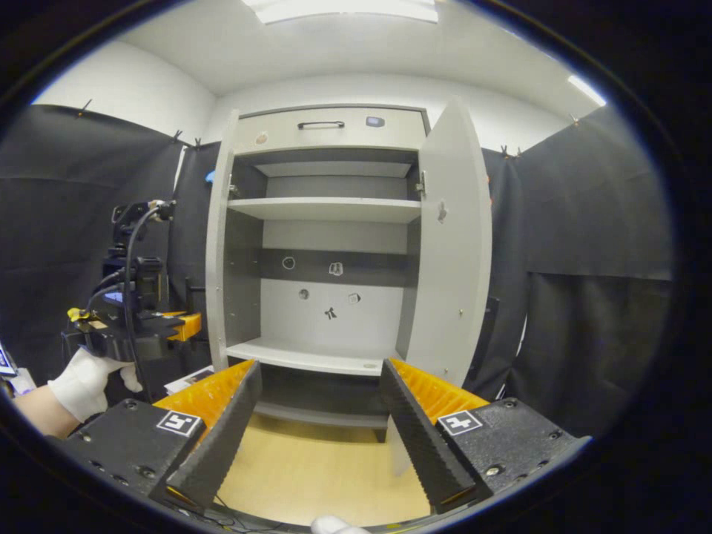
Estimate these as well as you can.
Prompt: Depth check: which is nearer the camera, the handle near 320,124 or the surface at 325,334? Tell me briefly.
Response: The handle near 320,124 is closer.

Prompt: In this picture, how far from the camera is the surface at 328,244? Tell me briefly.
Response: Looks like 87.8 cm.

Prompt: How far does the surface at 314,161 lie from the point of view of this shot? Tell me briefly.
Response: I'd say 62.2 cm.

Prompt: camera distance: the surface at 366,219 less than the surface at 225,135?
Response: No

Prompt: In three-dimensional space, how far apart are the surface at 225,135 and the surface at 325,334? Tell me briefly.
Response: It comes to 86.1 cm.

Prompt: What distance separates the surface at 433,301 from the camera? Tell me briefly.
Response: Looks like 42.8 cm.

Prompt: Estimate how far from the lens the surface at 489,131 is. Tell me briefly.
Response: It's 107.7 cm away.

